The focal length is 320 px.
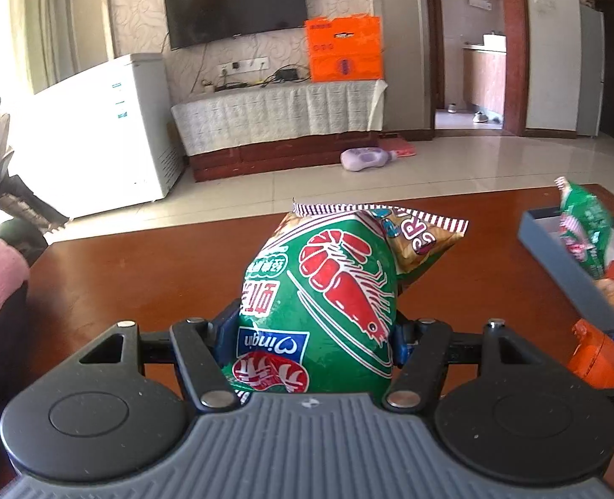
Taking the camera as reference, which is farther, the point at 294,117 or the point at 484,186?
the point at 294,117

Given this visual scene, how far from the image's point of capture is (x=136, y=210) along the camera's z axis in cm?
165.8

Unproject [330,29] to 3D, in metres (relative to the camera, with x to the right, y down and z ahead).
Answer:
(0.124, -1.163, 1.356)

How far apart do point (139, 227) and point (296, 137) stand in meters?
1.017

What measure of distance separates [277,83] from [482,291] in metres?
1.843

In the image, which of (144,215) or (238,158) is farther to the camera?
(238,158)

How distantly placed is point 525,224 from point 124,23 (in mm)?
2507

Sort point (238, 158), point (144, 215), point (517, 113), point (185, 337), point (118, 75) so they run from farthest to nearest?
point (517, 113) → point (238, 158) → point (144, 215) → point (118, 75) → point (185, 337)

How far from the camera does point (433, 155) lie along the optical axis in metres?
1.868

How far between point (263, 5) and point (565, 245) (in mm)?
2060

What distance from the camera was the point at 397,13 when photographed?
5.221ft

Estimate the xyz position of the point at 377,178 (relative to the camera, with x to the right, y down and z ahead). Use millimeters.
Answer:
(382, -380, 1631)

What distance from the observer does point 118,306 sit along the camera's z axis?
0.322m

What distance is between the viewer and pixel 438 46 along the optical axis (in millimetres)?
2645

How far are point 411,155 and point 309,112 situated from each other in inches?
28.16

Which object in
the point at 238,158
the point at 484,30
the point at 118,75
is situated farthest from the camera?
the point at 484,30

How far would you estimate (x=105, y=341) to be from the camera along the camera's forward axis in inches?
3.28

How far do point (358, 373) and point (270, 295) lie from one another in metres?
0.042

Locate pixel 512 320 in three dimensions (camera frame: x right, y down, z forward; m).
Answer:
(0.198, 0.072, 0.250)

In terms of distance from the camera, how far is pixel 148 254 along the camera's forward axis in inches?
16.08

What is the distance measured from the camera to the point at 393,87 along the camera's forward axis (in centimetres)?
190.3

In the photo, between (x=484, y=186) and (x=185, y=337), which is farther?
(x=484, y=186)

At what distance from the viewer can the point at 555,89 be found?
1.850 m
